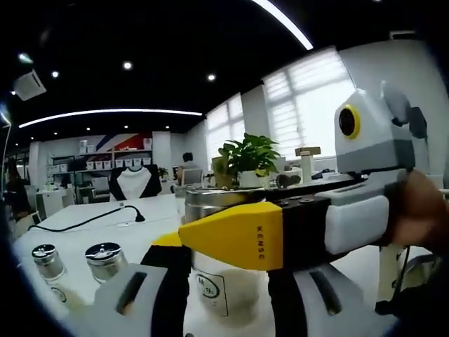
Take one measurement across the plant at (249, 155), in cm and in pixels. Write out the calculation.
True size ≈ 36.4 cm
Endpoints: (219, 151), (274, 159)
Apparent size = √((274 - 219)² + (159 - 151)²) = 56 px
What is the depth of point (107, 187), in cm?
310.9
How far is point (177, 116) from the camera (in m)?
4.730
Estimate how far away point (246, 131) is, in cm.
306.0
